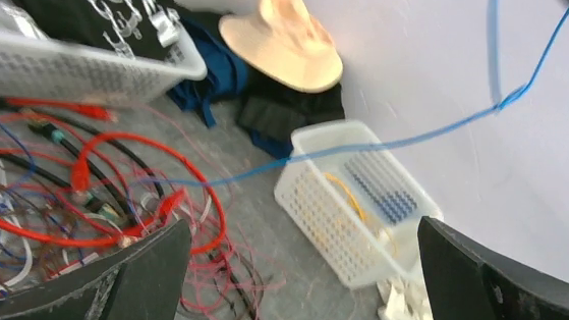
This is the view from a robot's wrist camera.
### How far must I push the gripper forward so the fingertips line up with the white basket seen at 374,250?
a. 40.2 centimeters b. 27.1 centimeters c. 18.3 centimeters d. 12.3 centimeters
c. 18.3 centimeters

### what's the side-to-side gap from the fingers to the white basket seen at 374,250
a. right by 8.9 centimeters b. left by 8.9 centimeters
a. right by 8.9 centimeters

